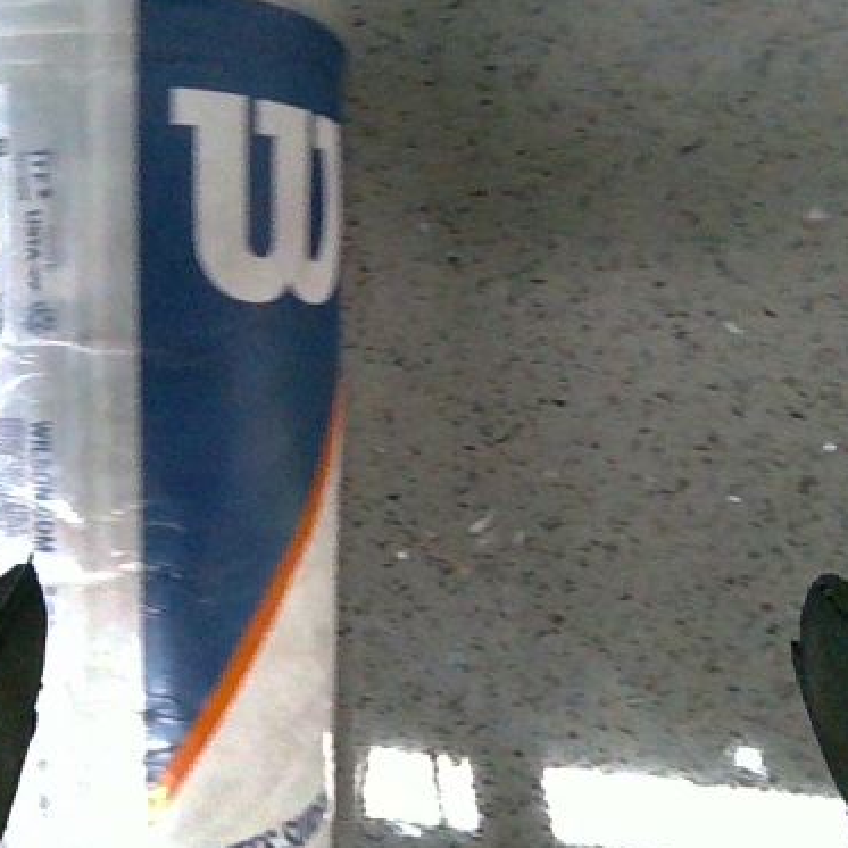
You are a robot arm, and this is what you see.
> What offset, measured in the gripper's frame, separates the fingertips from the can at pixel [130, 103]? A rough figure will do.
0.04 m left, then 0.04 m up, then 0.05 m forward
